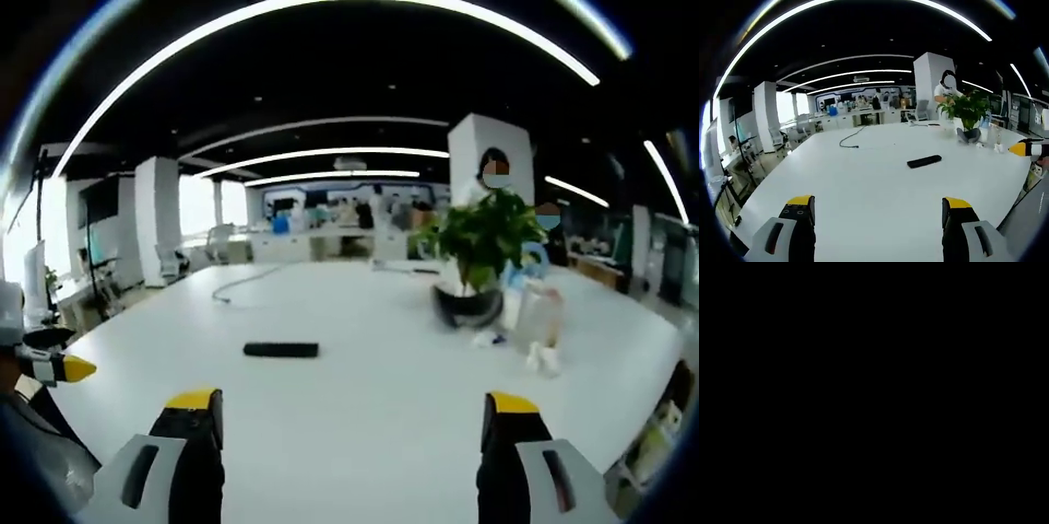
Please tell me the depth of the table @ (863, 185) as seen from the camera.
about 33.5 centimetres

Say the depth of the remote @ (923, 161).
about 42.2 centimetres

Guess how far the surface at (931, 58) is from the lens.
about 241.7 centimetres

